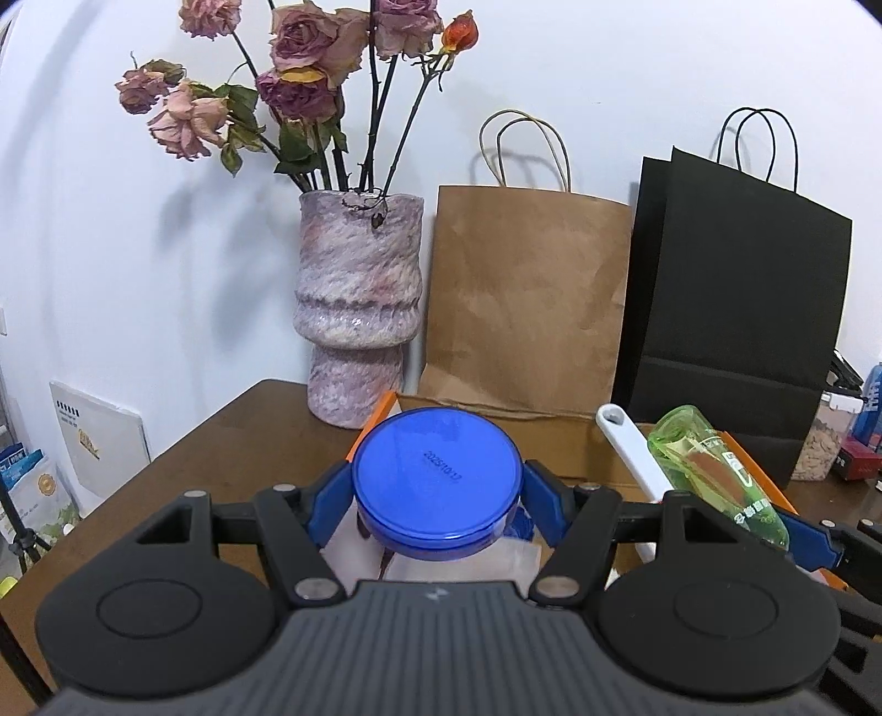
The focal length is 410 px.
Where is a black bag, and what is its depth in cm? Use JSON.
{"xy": [739, 269], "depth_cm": 31.0}
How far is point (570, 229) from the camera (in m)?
0.375
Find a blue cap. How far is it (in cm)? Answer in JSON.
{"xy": [436, 476], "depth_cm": 14.3}
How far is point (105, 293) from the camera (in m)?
0.582
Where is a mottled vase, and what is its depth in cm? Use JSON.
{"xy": [359, 289], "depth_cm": 36.3}
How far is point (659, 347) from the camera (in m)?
0.346
